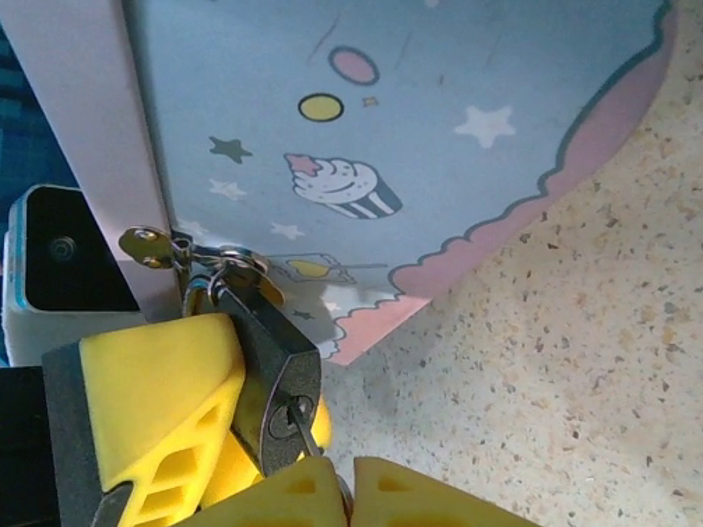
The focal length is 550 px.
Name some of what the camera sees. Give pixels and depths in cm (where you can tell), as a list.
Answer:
- key (306, 434): 12.0 cm
- pastel cartoon tin box (424, 95)
- dark padlock (264, 351): 11.1 cm

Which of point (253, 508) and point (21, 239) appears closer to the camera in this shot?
point (253, 508)

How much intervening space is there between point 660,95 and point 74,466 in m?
0.163

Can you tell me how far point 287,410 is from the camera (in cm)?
11.4

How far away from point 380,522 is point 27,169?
0.810 meters

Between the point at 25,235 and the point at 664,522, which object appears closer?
the point at 664,522

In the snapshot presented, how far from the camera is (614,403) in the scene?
5.58 inches

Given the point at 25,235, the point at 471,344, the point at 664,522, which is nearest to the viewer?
the point at 664,522

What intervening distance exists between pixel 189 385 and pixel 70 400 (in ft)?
0.103

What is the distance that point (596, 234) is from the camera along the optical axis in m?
0.151

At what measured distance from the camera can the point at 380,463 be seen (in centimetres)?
8.6

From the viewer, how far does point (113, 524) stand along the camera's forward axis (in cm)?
11.1

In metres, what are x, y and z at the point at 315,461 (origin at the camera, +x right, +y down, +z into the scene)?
(-0.006, 0.032, 0.086)

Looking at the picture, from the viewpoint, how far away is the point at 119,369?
0.358 ft

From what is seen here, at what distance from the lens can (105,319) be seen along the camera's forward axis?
0.183m

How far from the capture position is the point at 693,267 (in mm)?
127

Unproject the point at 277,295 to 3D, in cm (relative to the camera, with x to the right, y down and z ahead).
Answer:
(-1.7, 0.8, 12.9)

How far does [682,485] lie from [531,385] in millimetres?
50
